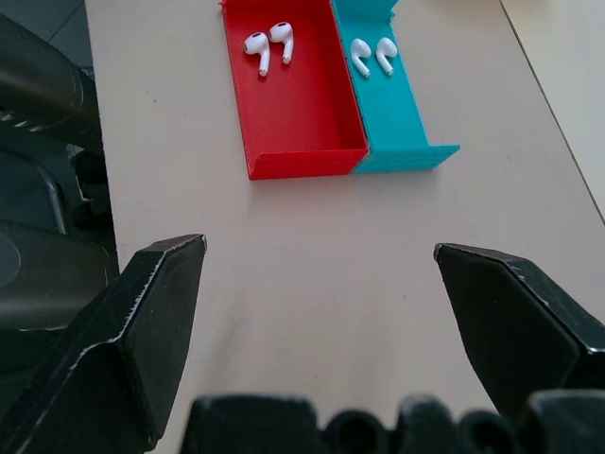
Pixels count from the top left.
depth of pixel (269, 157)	22.0 cm
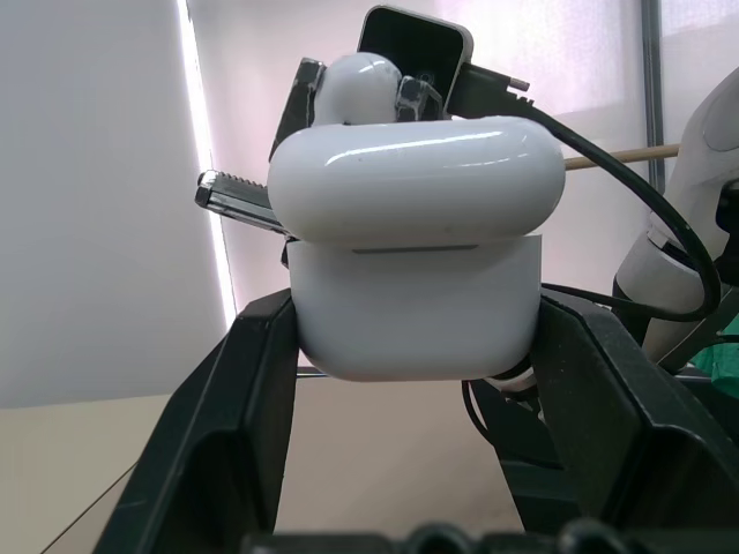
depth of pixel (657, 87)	97.6 cm
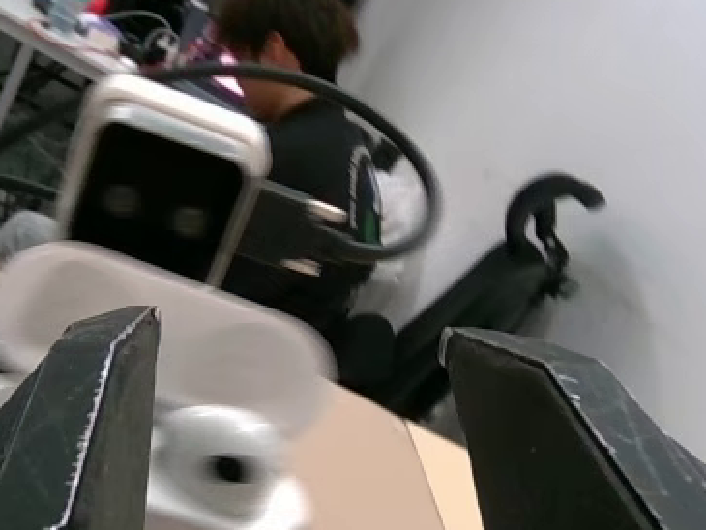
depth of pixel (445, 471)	72.8 cm
